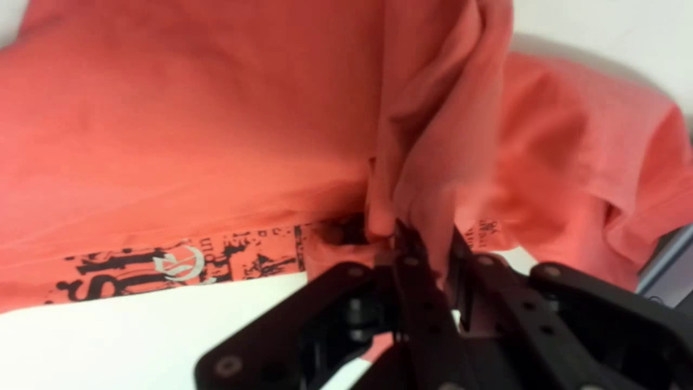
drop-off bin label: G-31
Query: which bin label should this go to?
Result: it should go to the bin labelled G-31.
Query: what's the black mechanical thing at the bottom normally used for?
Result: it's normally used for grabbing and holding things.
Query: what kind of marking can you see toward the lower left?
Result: there's worn-looking black lettering with a pale round emblem on it.
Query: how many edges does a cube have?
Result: twelve edges
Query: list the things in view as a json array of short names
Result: ["red printed cloth", "black gripper", "white surface"]
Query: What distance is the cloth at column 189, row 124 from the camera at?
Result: 15.9 cm
